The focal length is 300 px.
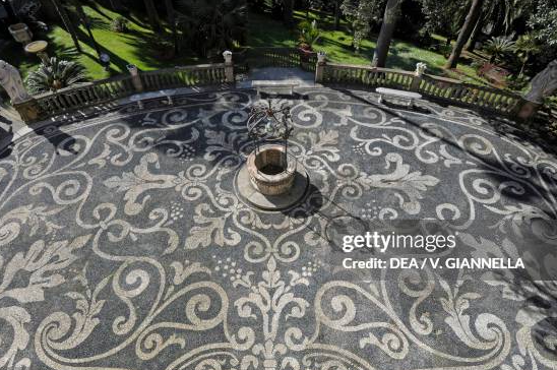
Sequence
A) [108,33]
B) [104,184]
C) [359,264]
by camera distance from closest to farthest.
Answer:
[359,264], [104,184], [108,33]

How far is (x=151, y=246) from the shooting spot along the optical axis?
953cm

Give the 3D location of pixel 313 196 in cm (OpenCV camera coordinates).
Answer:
(128, 42, 1094)

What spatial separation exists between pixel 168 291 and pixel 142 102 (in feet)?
32.9

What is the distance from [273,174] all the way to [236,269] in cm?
396

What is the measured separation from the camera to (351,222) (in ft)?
33.4

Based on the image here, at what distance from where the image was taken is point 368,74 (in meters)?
15.4

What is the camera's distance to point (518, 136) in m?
13.3

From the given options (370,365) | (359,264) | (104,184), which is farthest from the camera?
(104,184)

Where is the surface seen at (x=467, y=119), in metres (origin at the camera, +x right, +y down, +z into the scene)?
(8.75, -3.05, 13.96)

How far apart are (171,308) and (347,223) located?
6.01m

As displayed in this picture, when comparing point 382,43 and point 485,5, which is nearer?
point 382,43

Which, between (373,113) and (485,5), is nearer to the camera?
(373,113)

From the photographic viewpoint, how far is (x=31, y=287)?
8626 millimetres

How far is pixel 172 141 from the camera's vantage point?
12.8 metres

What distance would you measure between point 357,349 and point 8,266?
10413 millimetres

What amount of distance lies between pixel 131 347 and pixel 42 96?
474 inches

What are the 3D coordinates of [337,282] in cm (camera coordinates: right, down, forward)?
(174, 284, 882)

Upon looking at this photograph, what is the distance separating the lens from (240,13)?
59.9ft

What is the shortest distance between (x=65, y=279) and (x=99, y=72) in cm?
1379

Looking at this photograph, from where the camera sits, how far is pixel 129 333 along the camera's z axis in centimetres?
785

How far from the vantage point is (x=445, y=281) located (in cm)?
886

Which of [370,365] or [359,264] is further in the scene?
[359,264]
